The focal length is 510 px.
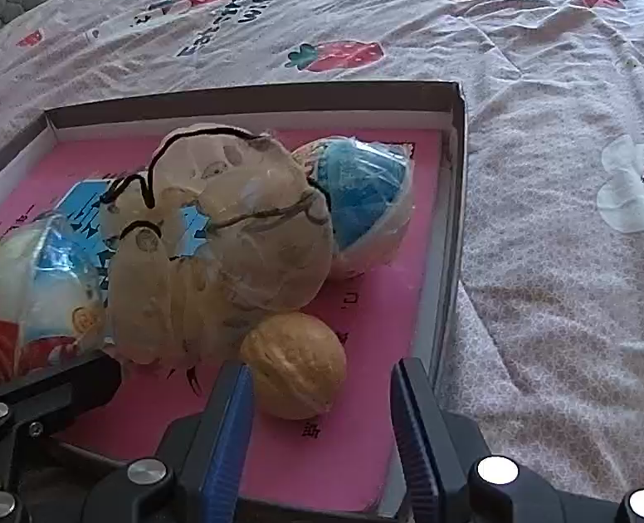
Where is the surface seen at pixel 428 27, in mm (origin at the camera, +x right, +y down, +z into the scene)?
(91, -199, 398)

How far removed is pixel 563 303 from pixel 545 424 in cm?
5.3

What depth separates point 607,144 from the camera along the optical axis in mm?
248

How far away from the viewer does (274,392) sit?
0.486 feet

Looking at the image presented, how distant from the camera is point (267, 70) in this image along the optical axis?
377mm

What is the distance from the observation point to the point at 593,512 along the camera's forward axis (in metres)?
0.073

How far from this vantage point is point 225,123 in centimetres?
30.7

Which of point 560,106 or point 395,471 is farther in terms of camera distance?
point 560,106

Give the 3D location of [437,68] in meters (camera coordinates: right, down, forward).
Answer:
(0.084, -0.140, 0.346)

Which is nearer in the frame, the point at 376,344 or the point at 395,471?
the point at 395,471

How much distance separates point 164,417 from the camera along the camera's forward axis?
0.170 m

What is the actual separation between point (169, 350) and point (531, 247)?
0.495 ft

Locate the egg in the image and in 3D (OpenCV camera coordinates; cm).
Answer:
(33, 310), at (-9.1, 1.6, 14.2)

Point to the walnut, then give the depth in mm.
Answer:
[295, 364], 146 mm

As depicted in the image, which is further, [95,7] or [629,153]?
[95,7]

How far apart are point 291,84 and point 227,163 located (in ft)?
0.469

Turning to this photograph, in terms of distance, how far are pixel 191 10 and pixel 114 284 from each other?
0.457 m

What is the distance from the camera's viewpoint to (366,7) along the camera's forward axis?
443 mm

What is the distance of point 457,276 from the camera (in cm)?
15.7
